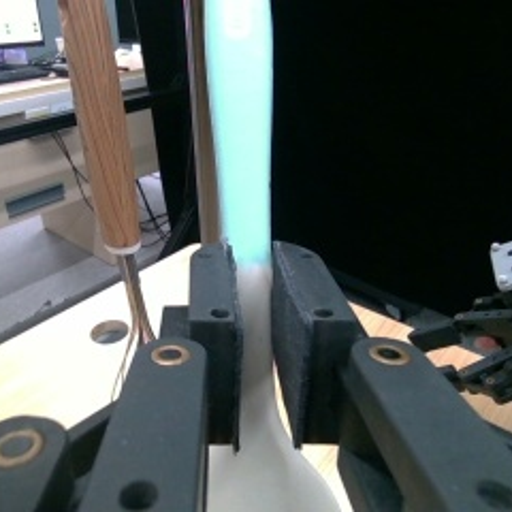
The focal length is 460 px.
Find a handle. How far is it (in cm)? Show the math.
Position in the image: (94, 80)
Edges: (80, 129), (124, 121)
Apparent span = √((124 - 80)² + (129 - 121)²) = 45 px
Real span ≈ 1.7 cm
Distance from the camera = focal length × real span / apparent span = 460 × 1.7 / 45 = 17.4 cm
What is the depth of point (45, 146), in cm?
151.6
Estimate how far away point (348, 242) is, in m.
1.22
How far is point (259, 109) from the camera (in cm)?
9.8
